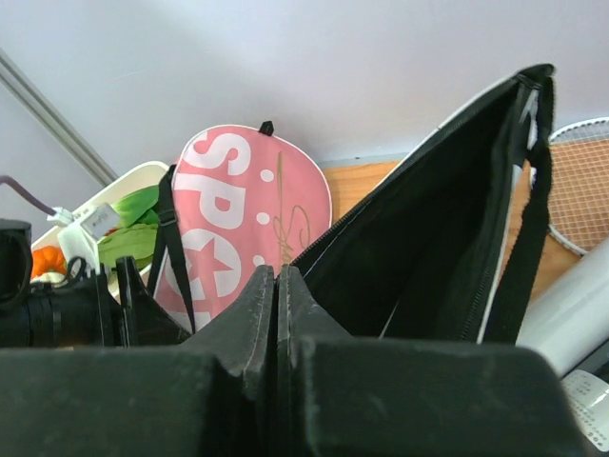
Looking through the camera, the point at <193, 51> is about 60.9 cm away.
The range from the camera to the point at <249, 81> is 63.3 cm.
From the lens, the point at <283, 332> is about 8.6 cm away.
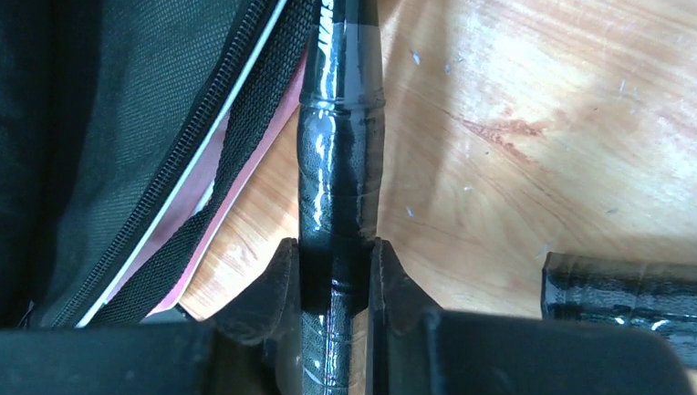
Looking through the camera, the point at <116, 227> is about 15.2 cm away.
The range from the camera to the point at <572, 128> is 11.1 cm.
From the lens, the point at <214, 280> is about 23.1 cm away.
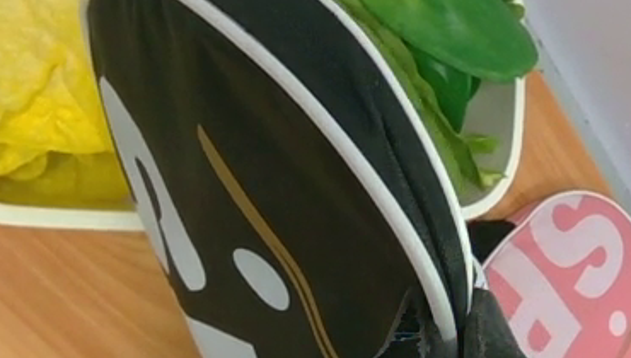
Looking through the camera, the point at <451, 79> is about 44.2 cm away.
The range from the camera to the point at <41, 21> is 33.7 cm.
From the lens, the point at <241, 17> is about 12.7 cm away.
